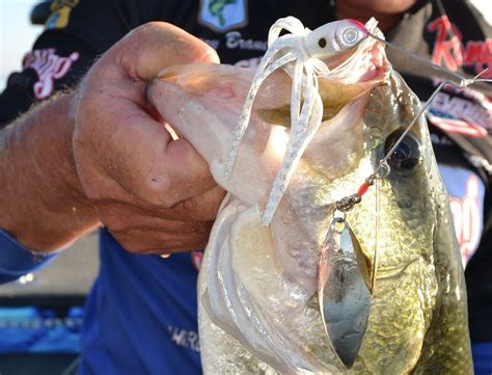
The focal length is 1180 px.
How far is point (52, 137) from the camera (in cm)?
59.9
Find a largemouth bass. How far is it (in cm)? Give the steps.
Pixel: (294, 241)
Edges: (231, 67), (400, 372)
Size in pixels = √((400 - 231)² + (372 - 67)²) = 349 px
Real size ≈ 14.4 cm
Distance = focal length · real size / size in pixels = 1180 · 14.4 / 349 = 48.7 cm
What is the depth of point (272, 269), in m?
0.488
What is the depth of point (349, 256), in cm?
46.6
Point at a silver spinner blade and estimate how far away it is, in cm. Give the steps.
Pixel: (344, 292)
Edges: (338, 220), (348, 368)
Size in pixels = √((348 - 338)² + (368 - 220)²) = 148 px
Real size ≈ 5.9 cm
Distance = focal length · real size / size in pixels = 1180 · 5.9 / 148 = 47.0 cm
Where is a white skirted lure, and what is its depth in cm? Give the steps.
Pixel: (304, 87)
Edges: (263, 222), (323, 25)
Size in pixels = √((323 - 263)² + (222 - 25)²) = 206 px
Real size ≈ 7.9 cm
Distance = focal length · real size / size in pixels = 1180 · 7.9 / 206 = 45.3 cm
